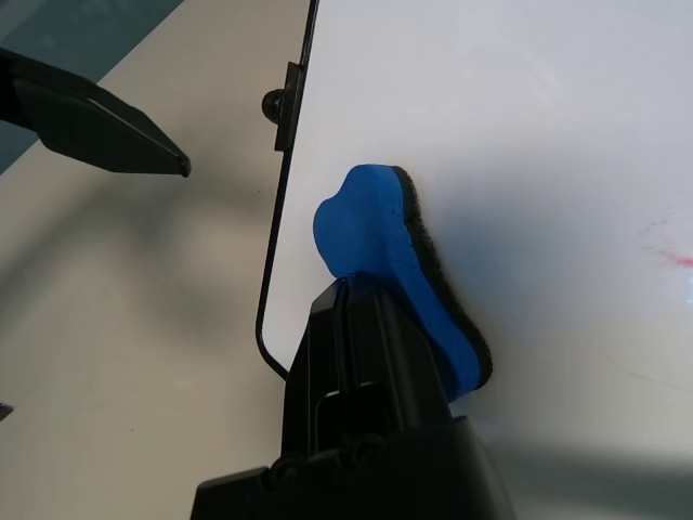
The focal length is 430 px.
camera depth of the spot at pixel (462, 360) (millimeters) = 101
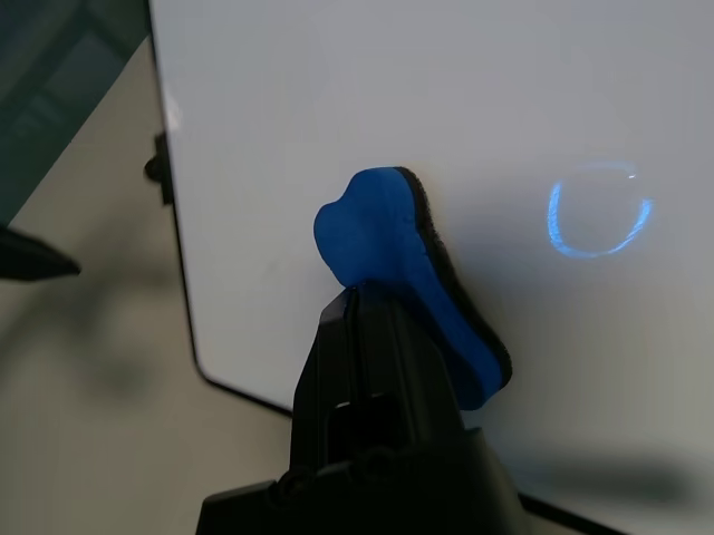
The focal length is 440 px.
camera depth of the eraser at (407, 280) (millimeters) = 116
